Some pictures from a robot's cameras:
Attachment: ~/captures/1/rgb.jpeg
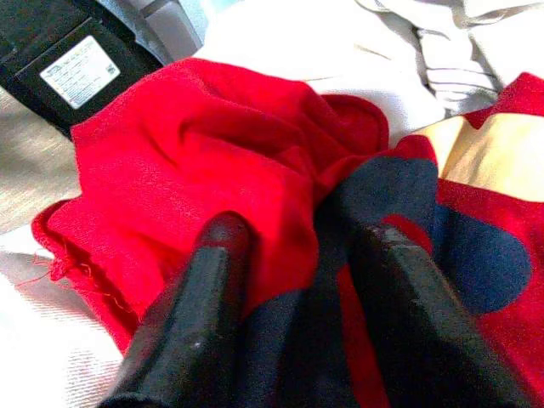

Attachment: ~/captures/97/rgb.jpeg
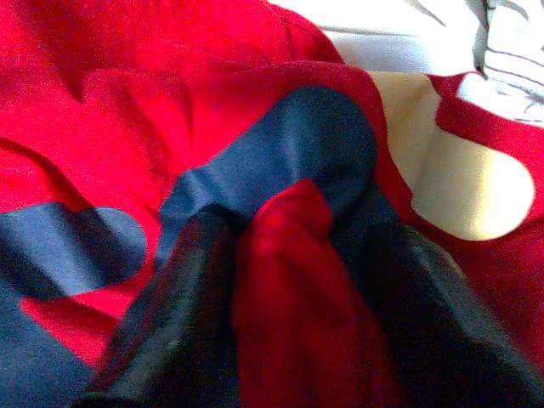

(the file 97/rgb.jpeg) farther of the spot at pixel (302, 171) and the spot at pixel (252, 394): The spot at pixel (302, 171)
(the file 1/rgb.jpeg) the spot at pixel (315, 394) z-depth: 8.4 cm
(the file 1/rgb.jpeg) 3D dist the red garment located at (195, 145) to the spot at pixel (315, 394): 8.2 cm
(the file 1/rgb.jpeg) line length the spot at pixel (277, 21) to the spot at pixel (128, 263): 12.8 cm
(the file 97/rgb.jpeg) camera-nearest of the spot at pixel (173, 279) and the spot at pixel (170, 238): The spot at pixel (173, 279)
